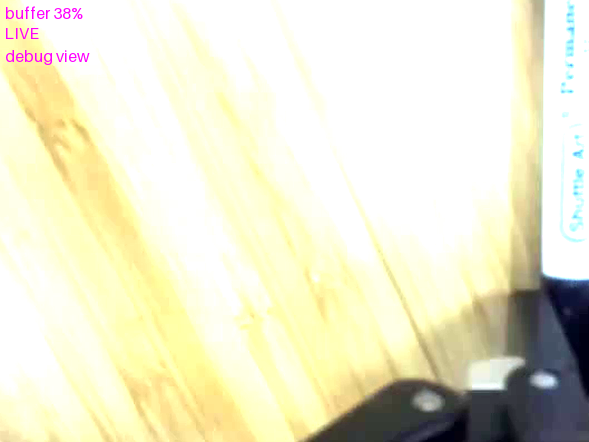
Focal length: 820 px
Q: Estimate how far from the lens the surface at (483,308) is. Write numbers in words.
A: seventeen centimetres
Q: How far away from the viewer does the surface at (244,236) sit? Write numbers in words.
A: sixteen centimetres
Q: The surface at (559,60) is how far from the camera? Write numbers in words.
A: sixteen centimetres
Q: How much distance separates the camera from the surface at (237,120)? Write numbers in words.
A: sixteen centimetres
